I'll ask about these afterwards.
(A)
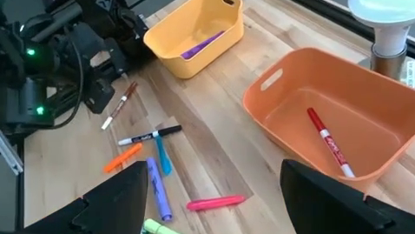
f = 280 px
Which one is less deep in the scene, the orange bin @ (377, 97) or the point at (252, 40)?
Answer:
orange bin @ (377, 97)
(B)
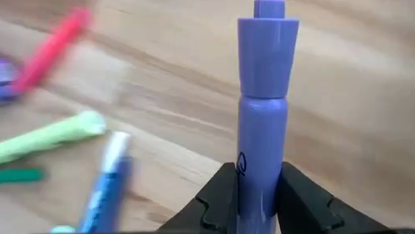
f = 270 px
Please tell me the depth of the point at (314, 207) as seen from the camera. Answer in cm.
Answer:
6.6
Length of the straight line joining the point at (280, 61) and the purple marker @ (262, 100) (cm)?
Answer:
1.2
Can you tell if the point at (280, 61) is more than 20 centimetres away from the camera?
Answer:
No.
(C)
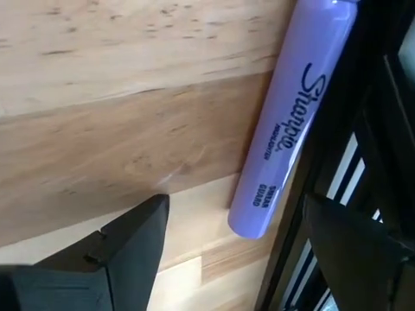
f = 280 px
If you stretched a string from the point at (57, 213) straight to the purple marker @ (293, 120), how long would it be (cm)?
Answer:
8.3
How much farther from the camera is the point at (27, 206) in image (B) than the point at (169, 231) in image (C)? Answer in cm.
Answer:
11.0
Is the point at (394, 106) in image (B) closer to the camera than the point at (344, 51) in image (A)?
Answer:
Yes.
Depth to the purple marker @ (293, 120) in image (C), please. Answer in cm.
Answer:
9.4
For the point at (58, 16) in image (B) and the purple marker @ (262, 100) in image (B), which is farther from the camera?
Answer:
point at (58, 16) in image (B)
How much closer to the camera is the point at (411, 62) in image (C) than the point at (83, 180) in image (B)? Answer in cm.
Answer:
14.0
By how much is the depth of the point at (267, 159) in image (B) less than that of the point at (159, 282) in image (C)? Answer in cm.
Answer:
6.1
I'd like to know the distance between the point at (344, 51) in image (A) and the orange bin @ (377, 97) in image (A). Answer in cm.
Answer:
15.6
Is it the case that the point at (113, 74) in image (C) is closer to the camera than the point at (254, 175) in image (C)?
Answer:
Yes.
